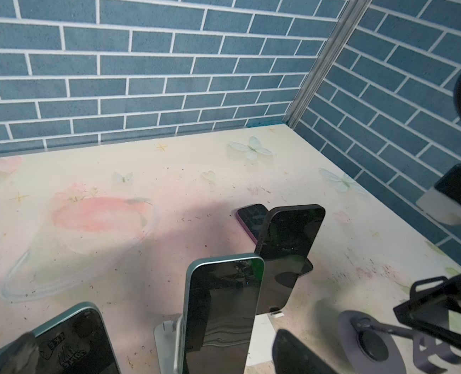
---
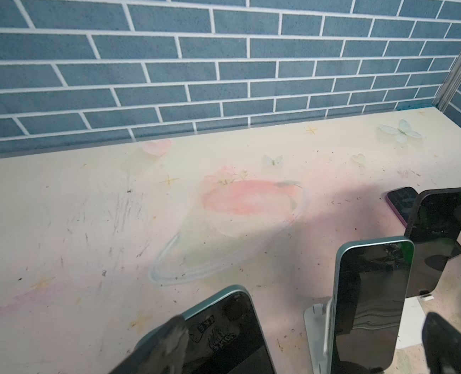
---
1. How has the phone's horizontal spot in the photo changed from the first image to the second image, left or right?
right
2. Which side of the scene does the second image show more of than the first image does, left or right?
left
